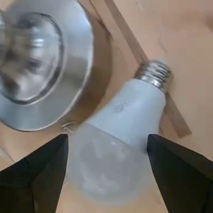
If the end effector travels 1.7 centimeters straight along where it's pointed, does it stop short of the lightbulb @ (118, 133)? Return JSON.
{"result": false}
